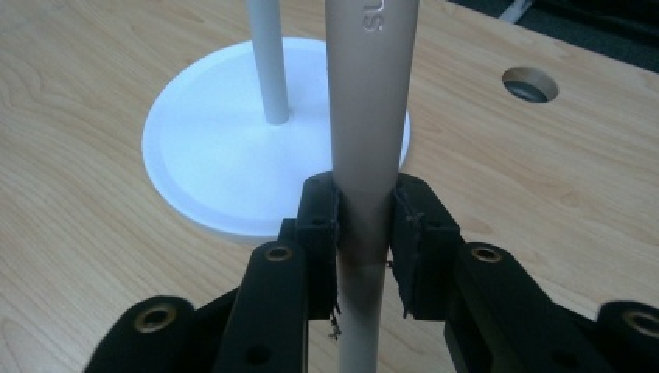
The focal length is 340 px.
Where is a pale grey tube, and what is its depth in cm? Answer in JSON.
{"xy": [277, 98], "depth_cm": 25.2}
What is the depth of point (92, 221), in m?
0.23
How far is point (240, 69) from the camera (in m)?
0.30
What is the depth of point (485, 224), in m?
0.23
